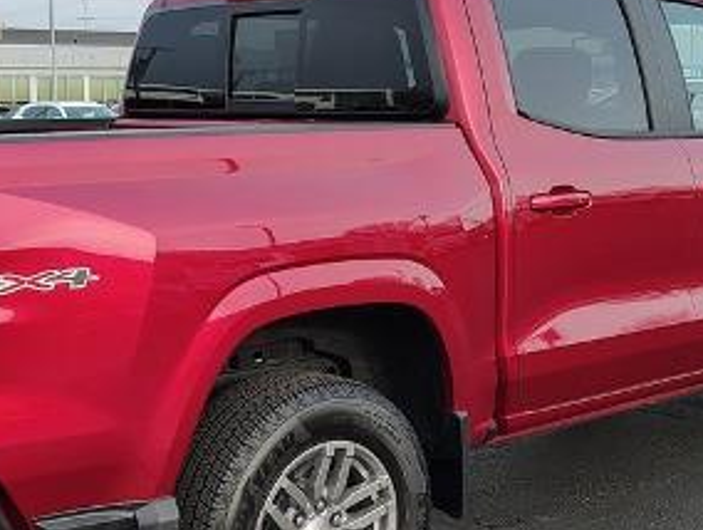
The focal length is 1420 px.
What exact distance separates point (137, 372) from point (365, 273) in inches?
29.0

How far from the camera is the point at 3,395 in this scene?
118 inches

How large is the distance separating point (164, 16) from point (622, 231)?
6.40 feet

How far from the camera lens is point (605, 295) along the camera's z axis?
177 inches

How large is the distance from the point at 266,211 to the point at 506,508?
2.25 metres

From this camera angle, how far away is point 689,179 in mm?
4764

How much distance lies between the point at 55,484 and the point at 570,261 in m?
1.85

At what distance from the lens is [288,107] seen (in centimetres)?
468

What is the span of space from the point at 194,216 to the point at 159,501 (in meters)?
0.68

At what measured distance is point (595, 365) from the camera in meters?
4.49

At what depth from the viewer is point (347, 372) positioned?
13.5ft

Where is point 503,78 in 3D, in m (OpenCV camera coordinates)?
(0.45, -0.55, 4.27)

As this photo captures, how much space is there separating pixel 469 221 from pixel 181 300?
1.03 metres

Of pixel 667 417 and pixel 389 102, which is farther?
pixel 667 417

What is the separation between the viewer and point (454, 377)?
4.02 meters

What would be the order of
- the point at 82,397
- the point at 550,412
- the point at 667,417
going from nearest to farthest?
1. the point at 82,397
2. the point at 550,412
3. the point at 667,417

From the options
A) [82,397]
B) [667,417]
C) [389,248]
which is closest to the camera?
[82,397]

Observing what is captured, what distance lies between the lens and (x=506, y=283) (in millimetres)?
4133

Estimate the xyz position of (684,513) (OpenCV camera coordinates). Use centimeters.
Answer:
(122, 91, 524)

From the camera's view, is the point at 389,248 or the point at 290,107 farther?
the point at 290,107

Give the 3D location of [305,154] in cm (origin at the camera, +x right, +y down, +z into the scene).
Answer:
(-12, -28, 363)

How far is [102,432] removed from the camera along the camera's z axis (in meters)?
3.19
